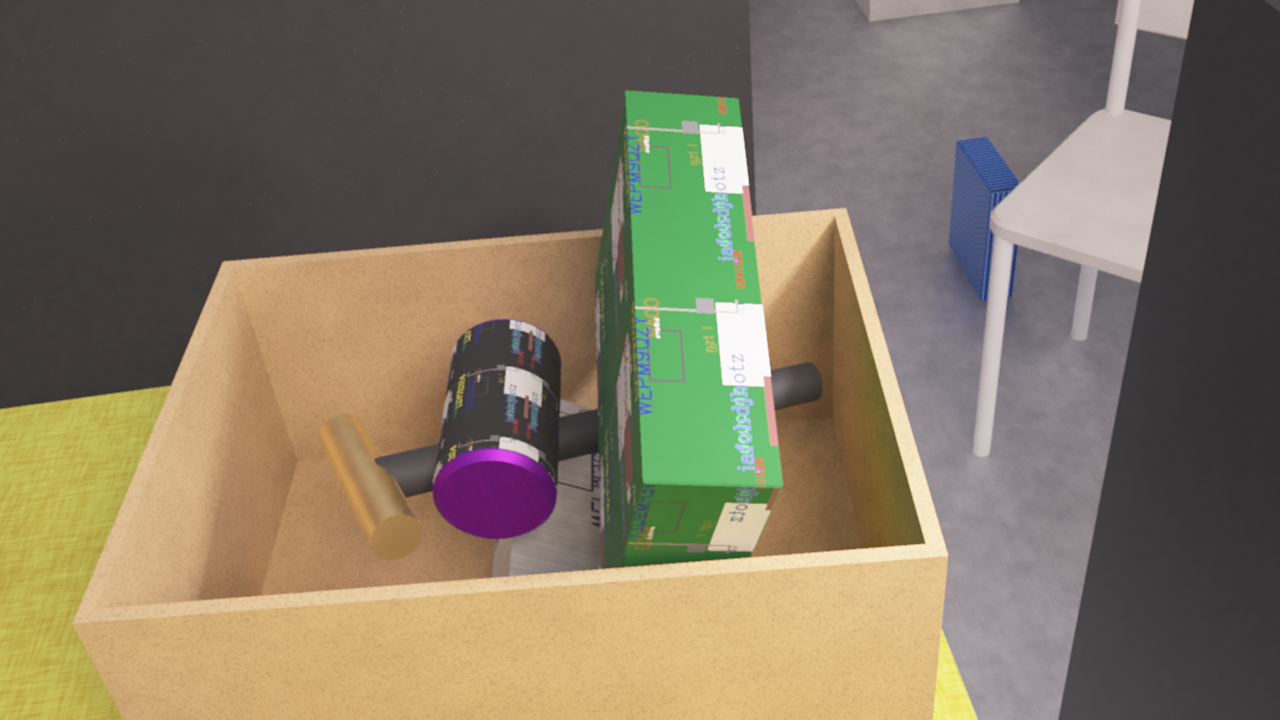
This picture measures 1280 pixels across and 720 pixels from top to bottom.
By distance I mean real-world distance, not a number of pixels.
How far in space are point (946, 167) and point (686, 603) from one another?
2.457m

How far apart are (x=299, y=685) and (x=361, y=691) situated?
3.0cm

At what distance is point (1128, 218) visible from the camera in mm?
1844

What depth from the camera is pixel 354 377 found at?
876 mm

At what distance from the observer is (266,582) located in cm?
82.9

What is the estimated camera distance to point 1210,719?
106.0cm

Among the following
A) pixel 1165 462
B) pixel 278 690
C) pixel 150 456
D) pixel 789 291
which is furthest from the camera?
pixel 1165 462

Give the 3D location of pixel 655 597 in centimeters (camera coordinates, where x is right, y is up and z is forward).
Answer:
(0.7, -10.9, 58.8)

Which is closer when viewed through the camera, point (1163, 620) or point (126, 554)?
point (126, 554)

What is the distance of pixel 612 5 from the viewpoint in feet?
3.875

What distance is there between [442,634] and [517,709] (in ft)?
0.215

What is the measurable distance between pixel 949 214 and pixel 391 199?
1.727 metres

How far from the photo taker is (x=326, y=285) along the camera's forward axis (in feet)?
2.719

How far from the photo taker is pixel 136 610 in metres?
0.591

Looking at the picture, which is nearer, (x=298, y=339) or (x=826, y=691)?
(x=826, y=691)

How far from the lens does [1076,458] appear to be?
212.3cm

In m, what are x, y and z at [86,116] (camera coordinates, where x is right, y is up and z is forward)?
(-0.511, 0.225, 1.186)

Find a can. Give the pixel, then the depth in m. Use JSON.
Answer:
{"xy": [500, 431], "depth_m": 0.673}
